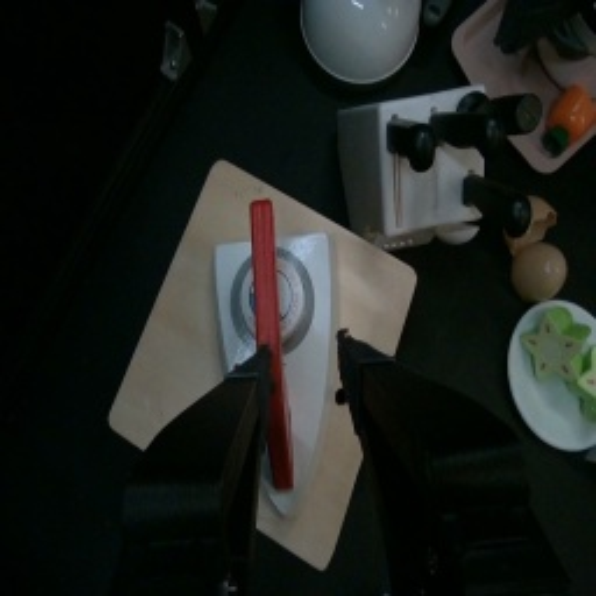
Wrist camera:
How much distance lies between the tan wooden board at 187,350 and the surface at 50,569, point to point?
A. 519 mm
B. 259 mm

B. 259 mm

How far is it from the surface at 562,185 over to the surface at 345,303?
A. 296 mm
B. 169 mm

A. 296 mm

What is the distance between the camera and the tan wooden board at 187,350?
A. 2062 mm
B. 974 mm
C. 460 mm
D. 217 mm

D. 217 mm

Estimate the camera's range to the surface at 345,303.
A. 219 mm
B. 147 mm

A. 219 mm

